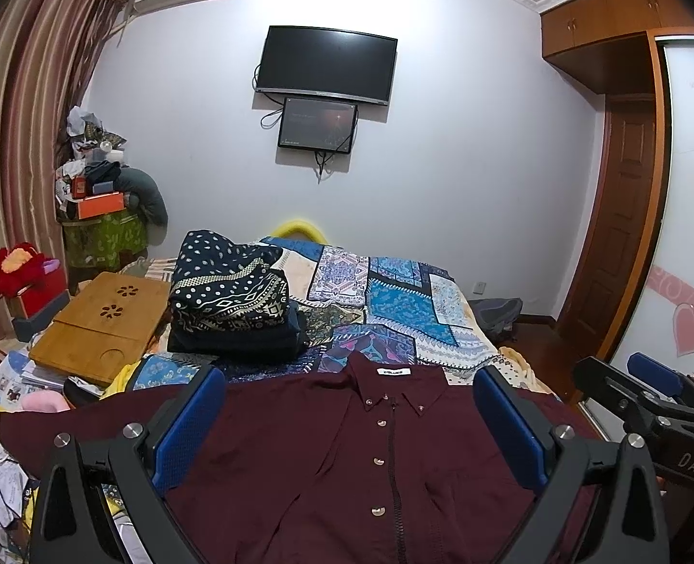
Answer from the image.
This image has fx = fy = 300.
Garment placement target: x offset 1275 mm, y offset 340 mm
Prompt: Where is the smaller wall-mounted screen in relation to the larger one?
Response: Directly below the larger screen.

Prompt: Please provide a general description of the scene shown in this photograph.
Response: The photograph shows a cluttered bedroom with a bed under a patchwork cover, a buttoned garment spread out in front, and folded dark fabric behind it. Two dark screens are mounted on the pale wall, with assorted belongings piled on the left and a wooden door on the right. Black gripper arms with blue pads extend into the foreground.

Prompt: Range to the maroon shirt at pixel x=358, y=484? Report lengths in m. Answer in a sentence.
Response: The camera is 0.27 m from the maroon shirt at pixel x=358, y=484.

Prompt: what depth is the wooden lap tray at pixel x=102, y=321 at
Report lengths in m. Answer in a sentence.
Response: Its depth is about 0.61 m.

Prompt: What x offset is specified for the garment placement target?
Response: The specified x offset is 1275 mm.

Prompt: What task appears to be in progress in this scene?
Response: A shirt appears to be being laid out for folding.

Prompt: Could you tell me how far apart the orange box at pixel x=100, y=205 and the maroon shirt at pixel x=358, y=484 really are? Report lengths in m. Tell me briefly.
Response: Approximately 1.61 m.

